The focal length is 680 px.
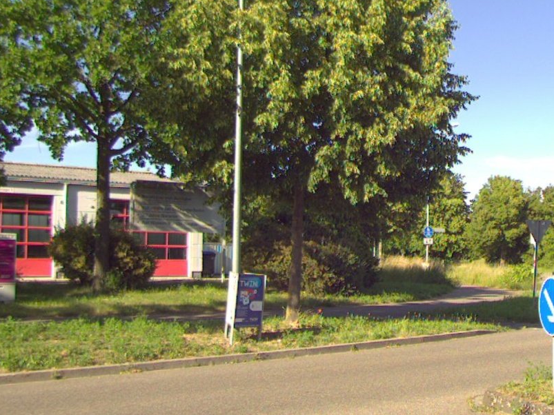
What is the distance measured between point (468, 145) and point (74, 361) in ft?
26.5

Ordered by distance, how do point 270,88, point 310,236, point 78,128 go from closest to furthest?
point 270,88 → point 78,128 → point 310,236

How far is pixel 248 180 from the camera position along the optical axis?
44.1 feet

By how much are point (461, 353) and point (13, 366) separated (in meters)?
6.48

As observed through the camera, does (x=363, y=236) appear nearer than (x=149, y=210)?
No

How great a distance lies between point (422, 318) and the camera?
49.1 feet

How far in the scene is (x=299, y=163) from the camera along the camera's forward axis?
1372 centimetres

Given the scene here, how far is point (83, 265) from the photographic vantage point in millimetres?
20429

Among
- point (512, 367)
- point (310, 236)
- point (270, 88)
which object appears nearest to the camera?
point (512, 367)

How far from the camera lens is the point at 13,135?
22194 mm

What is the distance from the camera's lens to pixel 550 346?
36.7 feet

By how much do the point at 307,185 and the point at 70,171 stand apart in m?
21.6

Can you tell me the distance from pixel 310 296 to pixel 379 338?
25.6ft

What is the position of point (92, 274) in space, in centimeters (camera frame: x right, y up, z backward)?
(-514, -184, -1999)

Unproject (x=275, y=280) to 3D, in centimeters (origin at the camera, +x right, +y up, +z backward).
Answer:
(-1, -240, -2306)

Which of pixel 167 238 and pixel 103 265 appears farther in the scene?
pixel 167 238

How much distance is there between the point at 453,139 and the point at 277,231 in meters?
10.3

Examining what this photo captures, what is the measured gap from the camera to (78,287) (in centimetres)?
1953

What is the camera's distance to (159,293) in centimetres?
1923

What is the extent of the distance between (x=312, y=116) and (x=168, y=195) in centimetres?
1044

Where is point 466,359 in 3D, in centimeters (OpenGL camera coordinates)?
(286, -220, -988)

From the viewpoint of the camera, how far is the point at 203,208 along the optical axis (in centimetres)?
2380

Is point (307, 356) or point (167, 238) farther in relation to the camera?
point (167, 238)
